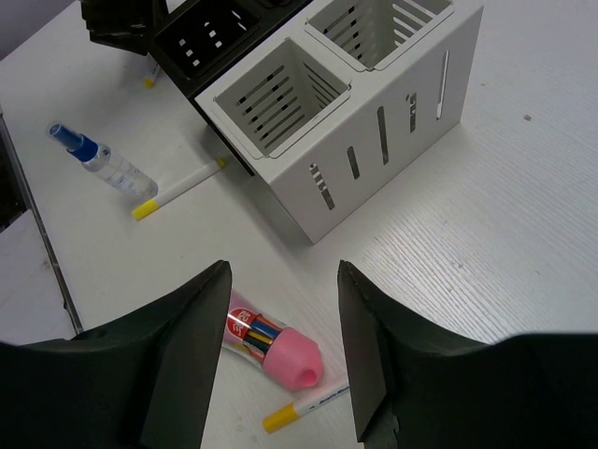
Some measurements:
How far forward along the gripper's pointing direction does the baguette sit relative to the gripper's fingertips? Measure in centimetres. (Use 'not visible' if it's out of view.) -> not visible
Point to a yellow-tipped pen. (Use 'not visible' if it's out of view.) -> x=304, y=407
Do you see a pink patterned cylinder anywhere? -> yes
